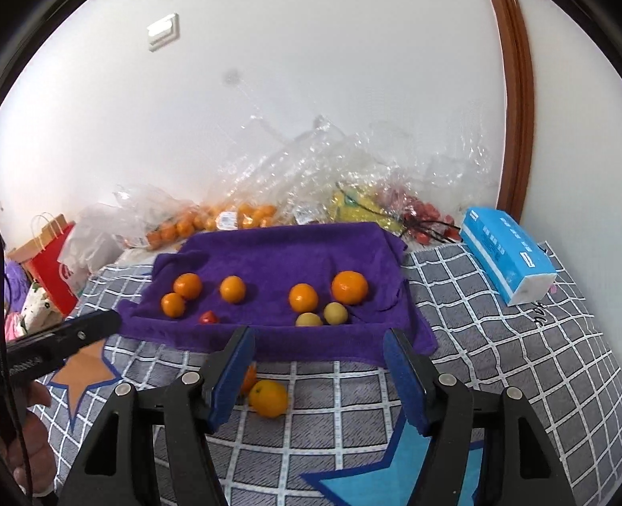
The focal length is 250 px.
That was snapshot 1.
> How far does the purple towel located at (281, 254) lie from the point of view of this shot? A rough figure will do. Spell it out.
thirty-eight centimetres
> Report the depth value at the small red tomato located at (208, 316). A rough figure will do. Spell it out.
twenty-six centimetres
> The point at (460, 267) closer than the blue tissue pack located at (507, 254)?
no
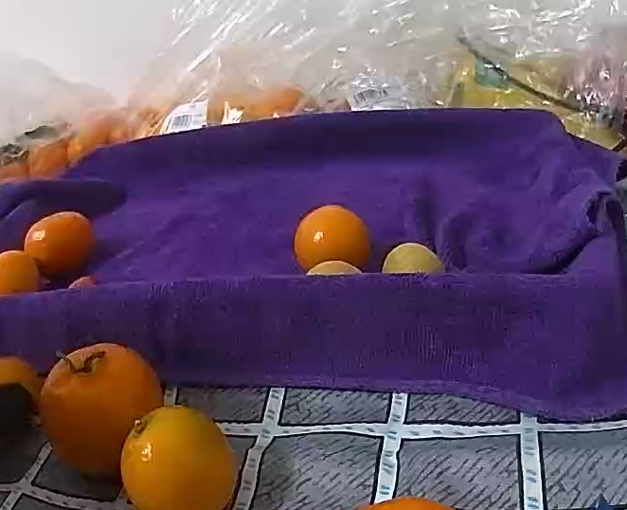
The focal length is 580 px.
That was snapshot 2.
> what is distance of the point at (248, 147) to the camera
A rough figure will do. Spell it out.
thirty-nine centimetres
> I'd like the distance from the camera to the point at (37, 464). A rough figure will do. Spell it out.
nineteen centimetres
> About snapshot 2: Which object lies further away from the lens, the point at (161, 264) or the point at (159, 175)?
the point at (159, 175)
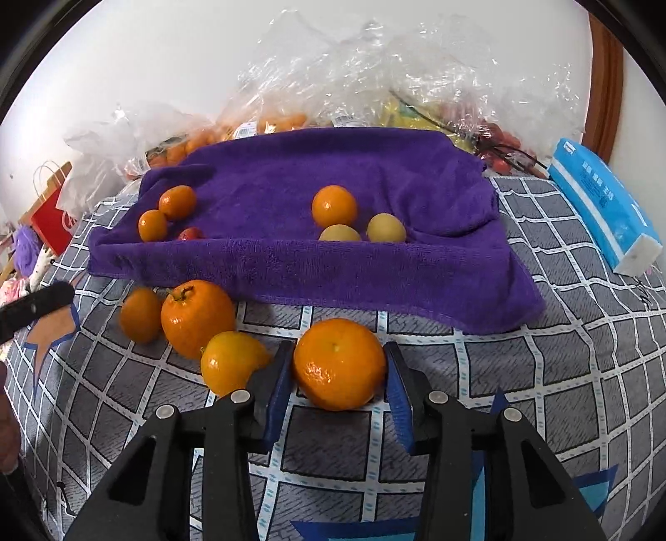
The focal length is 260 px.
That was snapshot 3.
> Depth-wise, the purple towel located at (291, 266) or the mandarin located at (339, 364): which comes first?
the mandarin
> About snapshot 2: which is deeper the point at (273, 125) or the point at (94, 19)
the point at (94, 19)
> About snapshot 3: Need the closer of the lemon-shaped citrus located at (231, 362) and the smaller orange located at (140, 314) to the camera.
the lemon-shaped citrus
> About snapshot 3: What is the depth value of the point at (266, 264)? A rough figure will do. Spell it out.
thirteen centimetres
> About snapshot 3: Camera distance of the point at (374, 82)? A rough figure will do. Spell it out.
twenty-seven centimetres
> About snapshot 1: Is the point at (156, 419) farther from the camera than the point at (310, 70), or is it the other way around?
the point at (310, 70)
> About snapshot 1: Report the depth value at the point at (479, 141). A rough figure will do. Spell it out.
forty-two centimetres
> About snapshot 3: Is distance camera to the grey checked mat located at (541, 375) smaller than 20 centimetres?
yes
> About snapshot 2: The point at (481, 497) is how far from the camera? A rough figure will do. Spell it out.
fourteen centimetres
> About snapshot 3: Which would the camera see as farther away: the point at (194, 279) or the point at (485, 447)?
the point at (194, 279)
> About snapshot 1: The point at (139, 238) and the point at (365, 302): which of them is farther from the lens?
the point at (139, 238)
